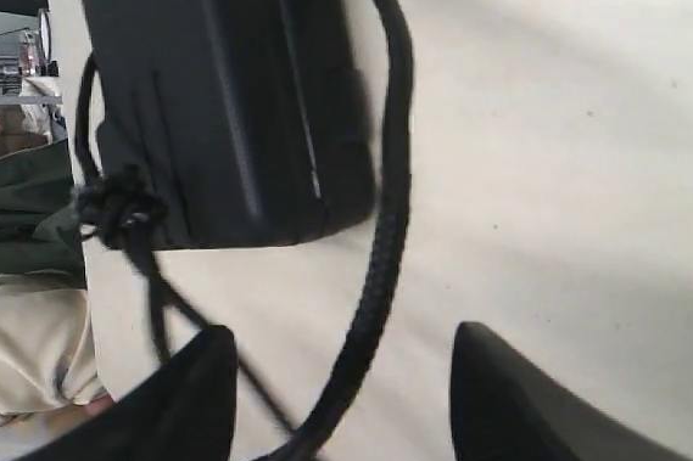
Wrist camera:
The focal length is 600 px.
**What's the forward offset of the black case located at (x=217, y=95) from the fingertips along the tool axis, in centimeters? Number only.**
12.4

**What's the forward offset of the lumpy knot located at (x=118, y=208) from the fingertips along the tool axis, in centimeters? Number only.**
19.3

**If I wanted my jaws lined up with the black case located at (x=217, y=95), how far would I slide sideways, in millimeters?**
40 left

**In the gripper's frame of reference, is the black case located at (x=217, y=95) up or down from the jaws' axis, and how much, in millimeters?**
42 up

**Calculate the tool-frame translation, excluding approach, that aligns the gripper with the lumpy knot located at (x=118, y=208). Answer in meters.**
0.105 left, 0.025 down

